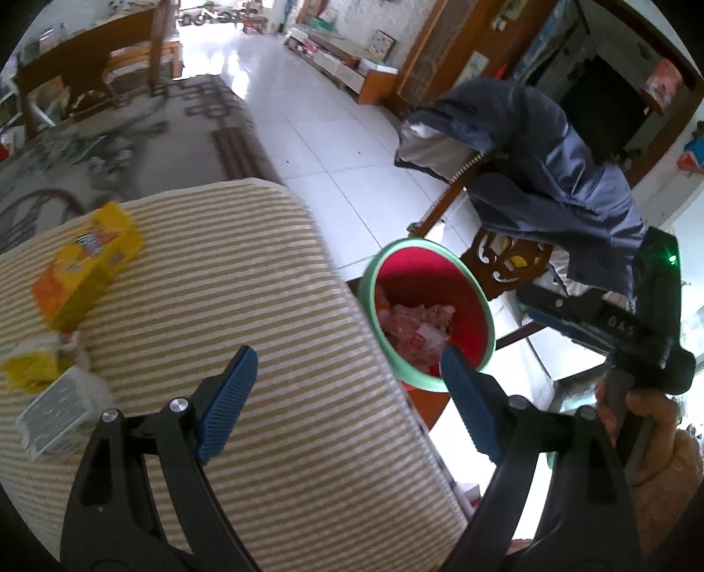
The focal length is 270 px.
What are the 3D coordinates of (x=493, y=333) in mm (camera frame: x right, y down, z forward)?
(243, 98, 405)

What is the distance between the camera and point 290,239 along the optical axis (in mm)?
273

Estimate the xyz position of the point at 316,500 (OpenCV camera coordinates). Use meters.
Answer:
(-0.027, 0.182, 0.161)

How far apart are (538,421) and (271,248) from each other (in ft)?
0.833

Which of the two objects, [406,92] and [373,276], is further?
[406,92]

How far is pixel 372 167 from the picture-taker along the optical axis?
1.662 meters

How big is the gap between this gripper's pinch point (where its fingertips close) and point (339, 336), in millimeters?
111

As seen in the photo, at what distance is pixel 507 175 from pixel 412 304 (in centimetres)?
33.4

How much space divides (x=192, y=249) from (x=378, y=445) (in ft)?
0.823

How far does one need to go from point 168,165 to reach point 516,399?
402mm

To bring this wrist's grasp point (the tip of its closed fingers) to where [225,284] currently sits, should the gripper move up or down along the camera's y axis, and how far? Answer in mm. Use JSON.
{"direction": "up", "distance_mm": 27}

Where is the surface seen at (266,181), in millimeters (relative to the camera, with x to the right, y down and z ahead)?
(-99, -112, 297)

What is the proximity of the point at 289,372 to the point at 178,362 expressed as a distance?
97mm

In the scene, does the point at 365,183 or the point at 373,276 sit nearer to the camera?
the point at 373,276

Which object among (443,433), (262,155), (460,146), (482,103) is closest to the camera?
(262,155)

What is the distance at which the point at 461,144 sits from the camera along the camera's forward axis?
0.483 metres

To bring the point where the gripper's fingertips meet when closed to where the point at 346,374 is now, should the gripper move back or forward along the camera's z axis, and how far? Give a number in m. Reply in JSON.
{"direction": "forward", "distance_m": 0.093}

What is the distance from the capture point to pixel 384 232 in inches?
55.38

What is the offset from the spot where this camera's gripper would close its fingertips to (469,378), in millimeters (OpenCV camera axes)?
(43, 2, -45)

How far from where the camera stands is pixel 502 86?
35.6cm

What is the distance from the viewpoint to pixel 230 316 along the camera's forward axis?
0.713 ft

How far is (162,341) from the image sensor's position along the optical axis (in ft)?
0.607

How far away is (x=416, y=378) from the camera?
320 millimetres

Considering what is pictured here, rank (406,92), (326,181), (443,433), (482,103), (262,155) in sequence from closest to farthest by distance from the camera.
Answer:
(262,155)
(482,103)
(443,433)
(326,181)
(406,92)

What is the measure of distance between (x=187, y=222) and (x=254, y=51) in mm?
3611

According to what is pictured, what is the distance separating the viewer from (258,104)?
171.3 cm
